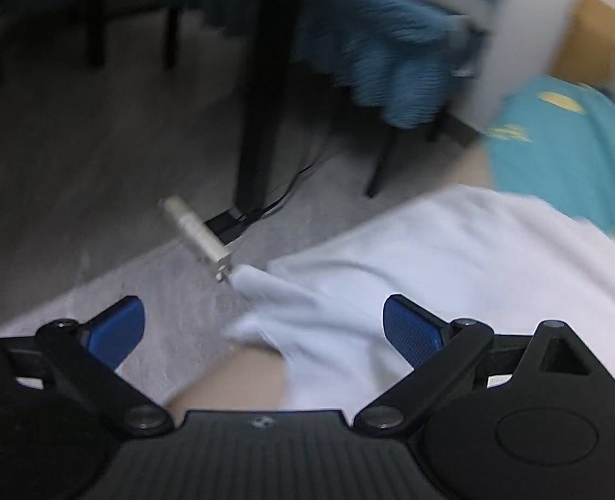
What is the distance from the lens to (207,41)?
1.232 m

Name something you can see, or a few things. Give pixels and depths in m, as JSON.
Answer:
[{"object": "teal bed sheet", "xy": [585, 138], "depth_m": 0.489}, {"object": "white garment", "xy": [448, 258], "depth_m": 0.242}]

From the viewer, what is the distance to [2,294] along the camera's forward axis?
55.0 cm

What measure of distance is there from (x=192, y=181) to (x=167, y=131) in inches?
7.49

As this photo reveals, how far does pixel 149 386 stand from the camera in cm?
53.7

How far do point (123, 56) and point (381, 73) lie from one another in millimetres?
869

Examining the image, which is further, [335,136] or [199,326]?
[335,136]

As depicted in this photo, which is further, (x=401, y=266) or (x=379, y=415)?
(x=401, y=266)

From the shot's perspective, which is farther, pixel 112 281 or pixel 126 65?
pixel 126 65

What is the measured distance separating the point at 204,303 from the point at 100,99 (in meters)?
0.676

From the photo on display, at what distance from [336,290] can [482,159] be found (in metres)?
0.244

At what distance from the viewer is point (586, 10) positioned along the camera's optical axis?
62.7 cm

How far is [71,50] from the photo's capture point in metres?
1.064

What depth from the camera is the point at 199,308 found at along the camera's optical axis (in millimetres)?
638

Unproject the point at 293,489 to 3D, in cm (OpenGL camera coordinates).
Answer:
(-0.1, -3.0, -4.5)

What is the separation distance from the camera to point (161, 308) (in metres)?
0.619

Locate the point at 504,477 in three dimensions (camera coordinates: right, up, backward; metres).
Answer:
(0.027, -0.031, -0.044)

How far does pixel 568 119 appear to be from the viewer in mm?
518
